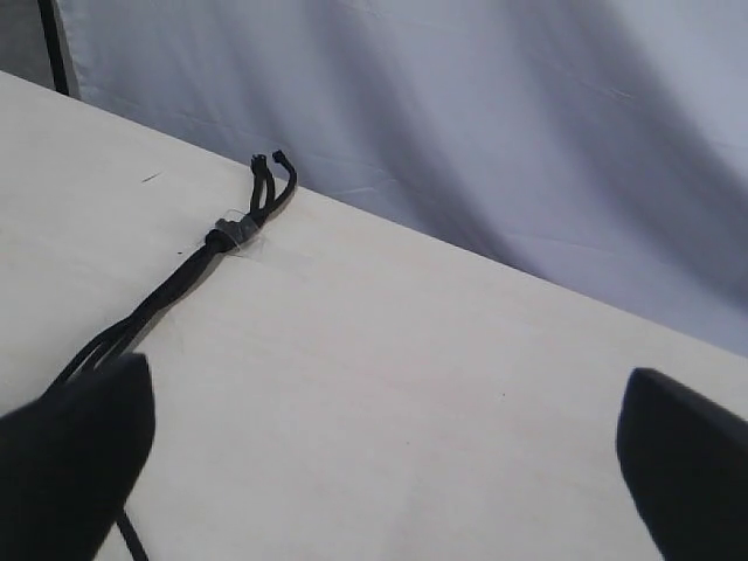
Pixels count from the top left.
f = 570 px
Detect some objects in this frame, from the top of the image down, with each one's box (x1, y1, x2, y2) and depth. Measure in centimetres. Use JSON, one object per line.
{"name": "white curtain", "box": [60, 0, 748, 354], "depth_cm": 79.3}
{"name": "black cord", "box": [44, 151, 297, 561], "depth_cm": 50.5}

